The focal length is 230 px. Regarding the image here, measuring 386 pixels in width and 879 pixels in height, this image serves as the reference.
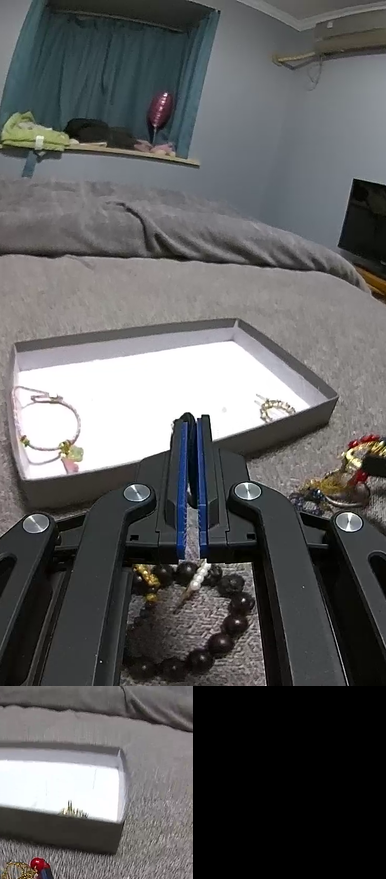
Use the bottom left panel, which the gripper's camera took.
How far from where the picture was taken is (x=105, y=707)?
0.738m

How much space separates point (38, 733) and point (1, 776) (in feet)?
0.757

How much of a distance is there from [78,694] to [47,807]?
2.025ft

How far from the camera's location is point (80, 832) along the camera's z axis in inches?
7.19

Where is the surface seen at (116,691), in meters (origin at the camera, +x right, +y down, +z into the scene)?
(0.089, -0.309, 0.740)

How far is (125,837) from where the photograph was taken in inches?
8.48

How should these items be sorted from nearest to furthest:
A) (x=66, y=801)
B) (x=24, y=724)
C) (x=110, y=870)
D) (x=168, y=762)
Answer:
1. (x=110, y=870)
2. (x=66, y=801)
3. (x=168, y=762)
4. (x=24, y=724)

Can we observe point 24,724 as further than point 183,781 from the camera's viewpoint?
Yes

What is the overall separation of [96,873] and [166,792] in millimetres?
179

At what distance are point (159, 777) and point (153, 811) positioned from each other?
10.6 centimetres

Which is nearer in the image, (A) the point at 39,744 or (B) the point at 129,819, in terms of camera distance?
(B) the point at 129,819

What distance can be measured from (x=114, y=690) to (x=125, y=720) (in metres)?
0.141

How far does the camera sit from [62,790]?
0.286 metres

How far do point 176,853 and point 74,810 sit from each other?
0.386ft

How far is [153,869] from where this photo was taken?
7.04 inches

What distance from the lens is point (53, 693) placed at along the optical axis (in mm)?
777

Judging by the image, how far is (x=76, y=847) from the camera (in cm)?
19.0

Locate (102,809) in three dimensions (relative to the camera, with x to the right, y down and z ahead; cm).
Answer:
(0.7, 3.0, 25.2)

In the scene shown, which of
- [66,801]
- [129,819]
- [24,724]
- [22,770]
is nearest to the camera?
[129,819]

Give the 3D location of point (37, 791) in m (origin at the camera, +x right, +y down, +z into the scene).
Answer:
(-0.075, 0.011, 0.279)

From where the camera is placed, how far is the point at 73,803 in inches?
10.25

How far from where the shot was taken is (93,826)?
0.179 meters

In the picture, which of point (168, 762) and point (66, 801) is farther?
point (168, 762)
